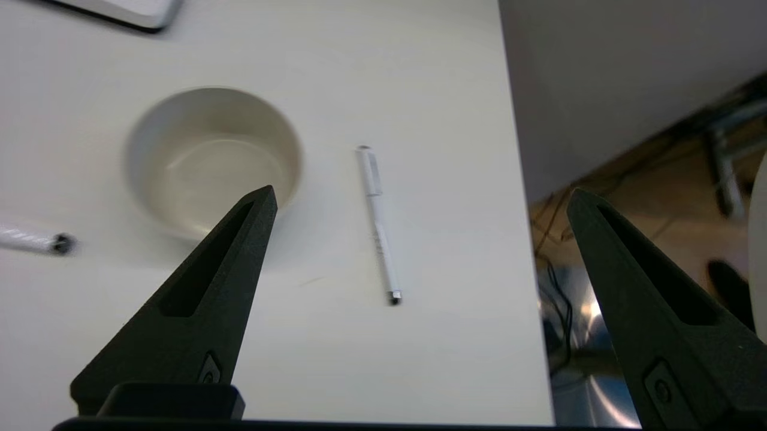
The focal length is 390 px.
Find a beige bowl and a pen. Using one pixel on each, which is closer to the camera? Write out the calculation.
Beige bowl: pixel (214, 147), depth ≈ 30.6 cm
Pen: pixel (371, 180), depth ≈ 34.1 cm
Comparison: 30.6 < 34.1
Answer: beige bowl
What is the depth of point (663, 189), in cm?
122.7
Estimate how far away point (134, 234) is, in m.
0.272
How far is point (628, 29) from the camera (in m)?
0.564
